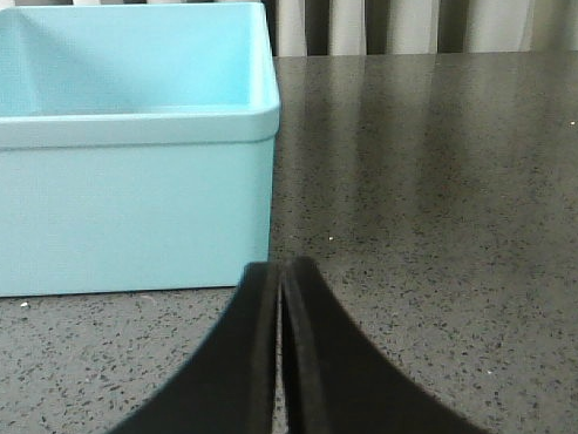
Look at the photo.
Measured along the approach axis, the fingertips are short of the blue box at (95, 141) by 0.146 m.
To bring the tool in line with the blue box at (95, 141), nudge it left.
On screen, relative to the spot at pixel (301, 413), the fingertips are higher.
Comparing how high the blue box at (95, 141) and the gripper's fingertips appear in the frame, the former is higher.
